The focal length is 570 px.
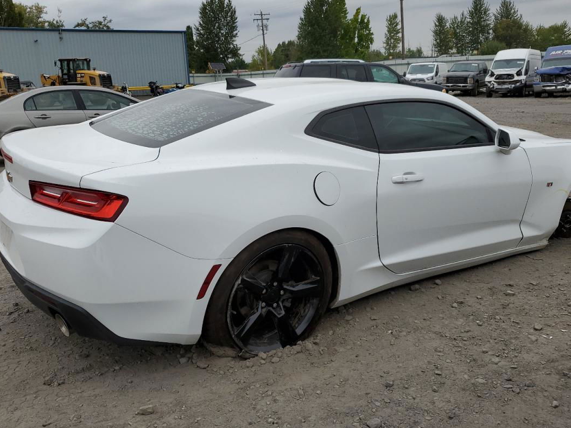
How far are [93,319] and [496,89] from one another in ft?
92.9

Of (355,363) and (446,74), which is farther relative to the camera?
(446,74)

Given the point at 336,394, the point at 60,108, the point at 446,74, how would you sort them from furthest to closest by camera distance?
the point at 446,74, the point at 60,108, the point at 336,394

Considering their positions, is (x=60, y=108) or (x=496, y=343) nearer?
(x=496, y=343)

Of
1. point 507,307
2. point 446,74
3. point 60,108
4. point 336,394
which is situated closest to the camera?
point 336,394

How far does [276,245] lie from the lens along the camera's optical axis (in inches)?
118

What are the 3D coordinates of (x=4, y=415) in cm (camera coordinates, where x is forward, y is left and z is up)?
(270, 133, -95)

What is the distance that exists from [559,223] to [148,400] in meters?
3.83

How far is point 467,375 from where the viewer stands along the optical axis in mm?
2954

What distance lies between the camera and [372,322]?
3.57 m

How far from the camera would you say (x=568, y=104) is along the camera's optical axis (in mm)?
21342

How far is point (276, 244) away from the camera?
9.81 feet

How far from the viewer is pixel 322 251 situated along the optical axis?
3.19m

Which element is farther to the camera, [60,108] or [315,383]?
[60,108]

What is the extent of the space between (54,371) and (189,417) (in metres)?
0.91

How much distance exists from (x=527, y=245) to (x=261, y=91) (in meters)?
2.46

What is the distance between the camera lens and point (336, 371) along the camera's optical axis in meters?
3.03

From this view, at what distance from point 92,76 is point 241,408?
97.5ft

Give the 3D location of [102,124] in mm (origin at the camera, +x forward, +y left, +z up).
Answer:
(3755, 1212, 593)

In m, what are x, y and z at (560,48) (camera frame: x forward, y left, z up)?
(26.29, -12.91, 7.77)

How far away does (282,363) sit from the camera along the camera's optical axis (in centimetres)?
310

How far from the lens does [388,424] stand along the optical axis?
8.44ft

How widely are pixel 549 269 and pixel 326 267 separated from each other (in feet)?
6.92
